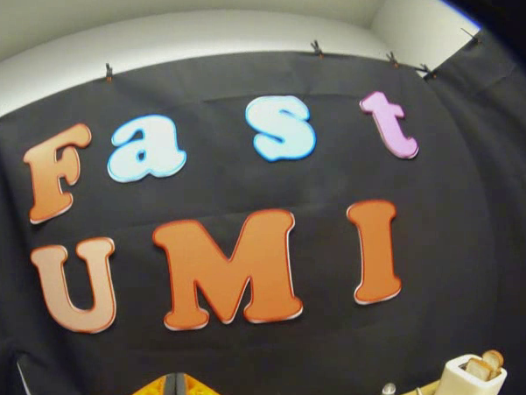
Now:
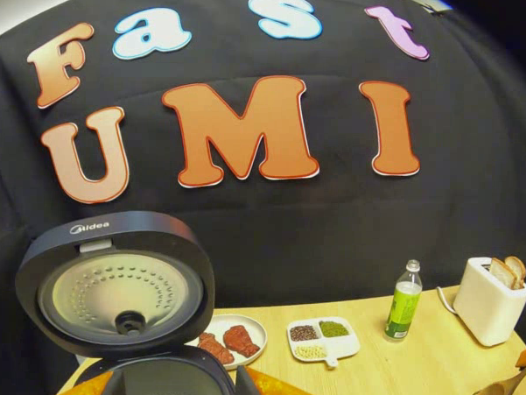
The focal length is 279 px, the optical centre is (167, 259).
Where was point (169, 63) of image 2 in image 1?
[162, 190]
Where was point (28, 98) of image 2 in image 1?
[21, 204]
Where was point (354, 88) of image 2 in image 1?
[341, 215]
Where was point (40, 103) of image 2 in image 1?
[33, 217]
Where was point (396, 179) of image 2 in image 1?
[377, 304]
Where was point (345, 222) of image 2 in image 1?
[326, 354]
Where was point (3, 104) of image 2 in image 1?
out of view
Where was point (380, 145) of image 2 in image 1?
[363, 274]
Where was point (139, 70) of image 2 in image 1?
[132, 196]
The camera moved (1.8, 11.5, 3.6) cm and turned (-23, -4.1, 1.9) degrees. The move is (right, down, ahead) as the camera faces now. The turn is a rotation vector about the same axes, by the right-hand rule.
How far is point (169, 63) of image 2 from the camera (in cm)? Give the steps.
Match in image 1: (162, 190)
Lens distortion: too large to triangulate
Estimated depth ≈ 58.5 cm
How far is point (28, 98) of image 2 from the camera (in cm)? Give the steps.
Match in image 1: (21, 204)
Lens distortion: too large to triangulate
Estimated depth ≈ 78.4 cm
